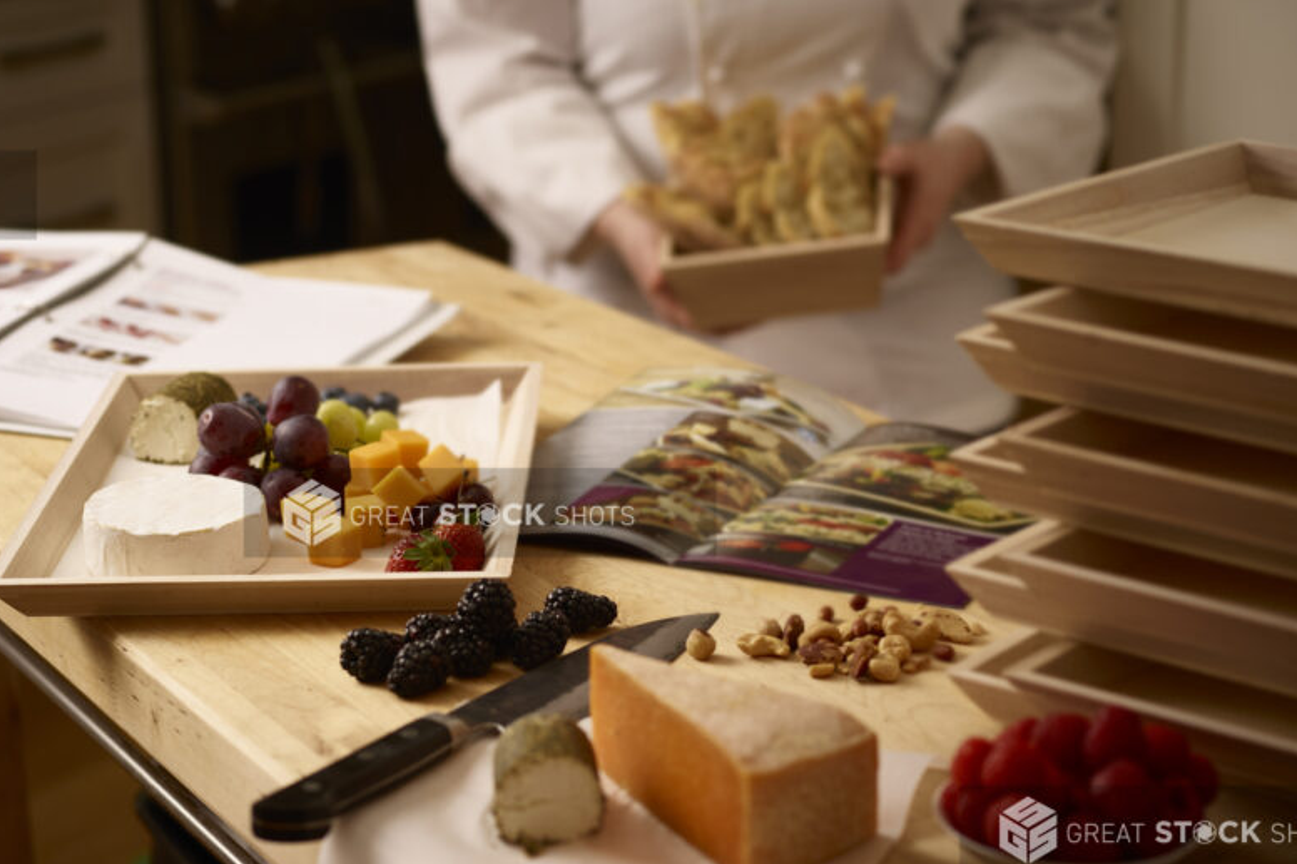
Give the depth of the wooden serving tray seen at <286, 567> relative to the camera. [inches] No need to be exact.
Maybe 70 inches.
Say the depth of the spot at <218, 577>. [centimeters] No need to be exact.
Looks like 173 centimeters.
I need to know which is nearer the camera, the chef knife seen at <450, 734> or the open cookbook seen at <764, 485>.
Looks like the chef knife.
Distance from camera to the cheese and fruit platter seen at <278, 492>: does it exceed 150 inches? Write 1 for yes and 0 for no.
0
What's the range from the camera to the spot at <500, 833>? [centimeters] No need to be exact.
The depth is 150 centimeters.
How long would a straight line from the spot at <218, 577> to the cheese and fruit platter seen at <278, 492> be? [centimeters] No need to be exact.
The distance is about 12 centimeters.
